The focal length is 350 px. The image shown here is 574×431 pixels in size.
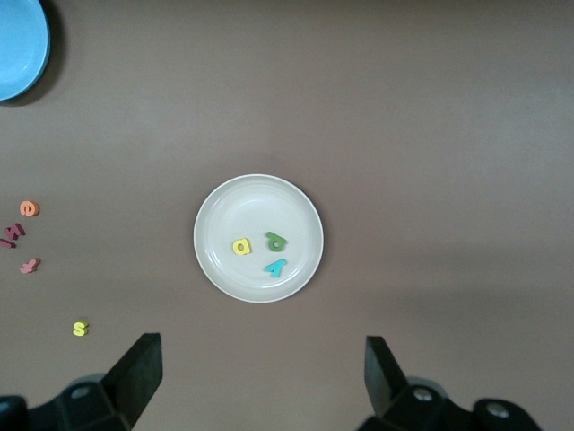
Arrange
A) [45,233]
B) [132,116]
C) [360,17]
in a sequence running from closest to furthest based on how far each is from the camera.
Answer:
[360,17], [132,116], [45,233]

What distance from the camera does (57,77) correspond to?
1.777 feet

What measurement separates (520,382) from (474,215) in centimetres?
28.0

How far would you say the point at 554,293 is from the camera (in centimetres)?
52.5

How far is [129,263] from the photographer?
0.574m

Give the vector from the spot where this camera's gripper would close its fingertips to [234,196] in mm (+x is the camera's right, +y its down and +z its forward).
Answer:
(-74, -92, 374)

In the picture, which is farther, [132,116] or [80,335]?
[80,335]

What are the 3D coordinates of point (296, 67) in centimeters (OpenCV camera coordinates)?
(1.1, -22.1, 51.3)

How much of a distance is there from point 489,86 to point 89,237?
0.664m

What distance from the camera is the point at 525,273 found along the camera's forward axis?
525 millimetres

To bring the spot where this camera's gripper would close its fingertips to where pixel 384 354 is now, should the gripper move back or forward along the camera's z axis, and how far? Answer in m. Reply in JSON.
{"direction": "back", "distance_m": 0.036}

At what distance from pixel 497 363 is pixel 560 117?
38.3 cm

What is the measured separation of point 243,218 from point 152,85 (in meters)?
0.248

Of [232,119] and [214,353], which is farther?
[214,353]

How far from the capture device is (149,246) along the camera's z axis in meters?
0.567

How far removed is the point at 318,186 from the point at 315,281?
150mm

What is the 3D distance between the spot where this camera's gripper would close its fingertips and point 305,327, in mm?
418

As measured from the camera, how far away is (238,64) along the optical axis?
0.519 metres

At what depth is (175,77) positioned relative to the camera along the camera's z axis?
0.528 m

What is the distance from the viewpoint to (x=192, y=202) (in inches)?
21.75

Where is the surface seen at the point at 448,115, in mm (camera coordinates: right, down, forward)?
(234, -149, 506)

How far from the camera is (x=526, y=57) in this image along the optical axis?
0.488 meters

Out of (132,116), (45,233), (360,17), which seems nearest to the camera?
(360,17)

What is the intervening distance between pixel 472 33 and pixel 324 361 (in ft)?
1.782

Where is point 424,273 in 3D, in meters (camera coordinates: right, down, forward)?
(0.210, 0.088, 0.537)

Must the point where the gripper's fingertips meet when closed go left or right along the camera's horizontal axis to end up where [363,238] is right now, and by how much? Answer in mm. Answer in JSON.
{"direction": "right", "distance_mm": 126}

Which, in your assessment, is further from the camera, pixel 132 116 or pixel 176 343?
pixel 176 343
